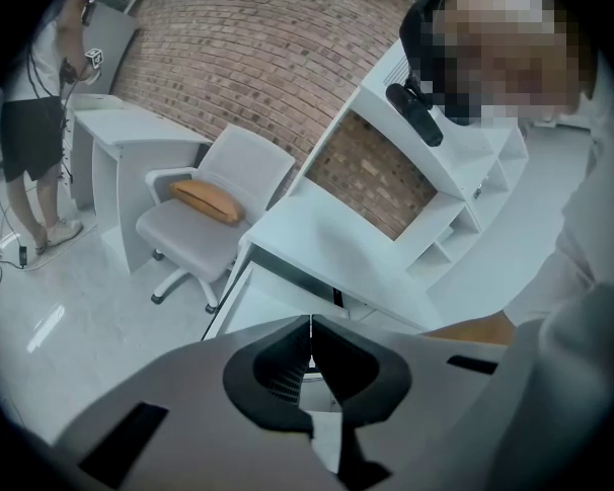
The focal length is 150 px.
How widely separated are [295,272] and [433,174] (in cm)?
82.2

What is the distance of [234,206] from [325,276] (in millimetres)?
603

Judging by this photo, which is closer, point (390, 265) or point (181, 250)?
point (181, 250)

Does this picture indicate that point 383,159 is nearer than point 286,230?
No

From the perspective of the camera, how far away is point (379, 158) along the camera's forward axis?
0.746m

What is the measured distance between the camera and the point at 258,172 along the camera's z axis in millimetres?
751

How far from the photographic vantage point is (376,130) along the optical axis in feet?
2.191

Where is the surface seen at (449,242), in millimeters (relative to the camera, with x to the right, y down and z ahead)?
(904, -14, 758)

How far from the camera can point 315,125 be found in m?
0.688

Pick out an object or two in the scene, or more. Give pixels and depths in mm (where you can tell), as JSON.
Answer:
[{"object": "white desk", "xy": [332, 250], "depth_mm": 463}, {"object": "orange cushion", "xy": [206, 200], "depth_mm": 643}, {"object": "grey swivel chair", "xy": [179, 234], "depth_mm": 532}, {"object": "red-brown brick wall", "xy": [251, 57]}]

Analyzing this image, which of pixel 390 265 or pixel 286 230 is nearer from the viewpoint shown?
pixel 286 230

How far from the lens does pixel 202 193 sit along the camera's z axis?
0.636 m

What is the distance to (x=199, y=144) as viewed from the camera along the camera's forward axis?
64.0 cm

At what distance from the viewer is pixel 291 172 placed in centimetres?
82.6

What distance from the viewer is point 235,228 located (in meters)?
0.764

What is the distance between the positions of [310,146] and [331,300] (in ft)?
2.556

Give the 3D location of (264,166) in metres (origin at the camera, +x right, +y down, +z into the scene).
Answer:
(-0.226, -0.421, 0.744)

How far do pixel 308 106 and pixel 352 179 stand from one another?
0.475 metres
